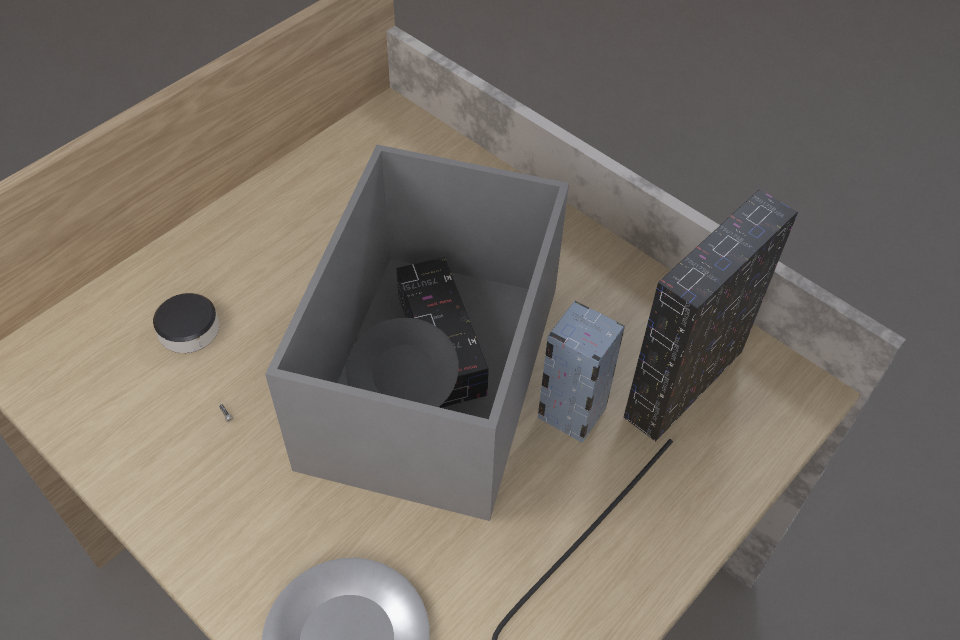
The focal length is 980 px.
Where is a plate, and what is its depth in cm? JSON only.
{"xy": [404, 361], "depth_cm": 125.7}
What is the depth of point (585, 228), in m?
1.504
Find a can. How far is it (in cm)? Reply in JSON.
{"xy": [186, 323], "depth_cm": 133.7}
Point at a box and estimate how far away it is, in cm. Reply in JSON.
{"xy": [579, 370], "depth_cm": 116.1}
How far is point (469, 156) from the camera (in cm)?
159.6
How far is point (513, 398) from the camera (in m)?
1.154
